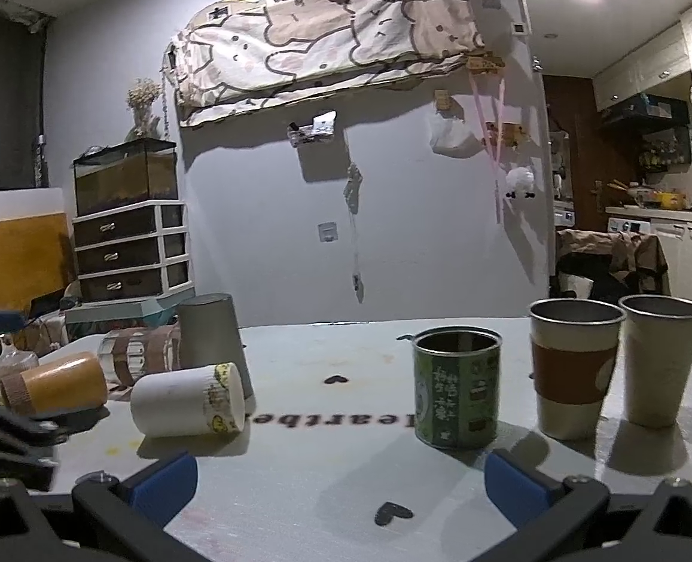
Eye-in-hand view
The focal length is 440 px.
Q1. What depth would a depth sensor at the camera report for point (58, 127)?
1) 141 centimetres
2) 33 centimetres
3) 68 centimetres
A1. 1) 141 centimetres

Q2. Could you figure out which of point (579, 95) and point (329, 186) is farther away?
1) point (579, 95)
2) point (329, 186)
A2. 1) point (579, 95)

Q3. Find the distance between point (111, 192) and the camera.
1) 122 centimetres
2) 179 centimetres
3) 83 centimetres
A3. 1) 122 centimetres

Q4. Camera-wise, point (234, 228) or point (558, 63), which is closer?
1) point (558, 63)
2) point (234, 228)
A4. 2) point (234, 228)

Q5. Report the depth value at point (40, 27).
1) 131 centimetres
2) 282 centimetres
A5. 1) 131 centimetres

Q6. Estimate the distance that separates point (579, 95) and point (329, 186).
1) 269 centimetres
2) 91 centimetres
3) 131 centimetres
4) 187 centimetres
A6. 1) 269 centimetres

Q7. Q: distance between point (234, 228) and point (58, 127)?
1) 134 centimetres
2) 90 centimetres
3) 201 centimetres
A7. 2) 90 centimetres

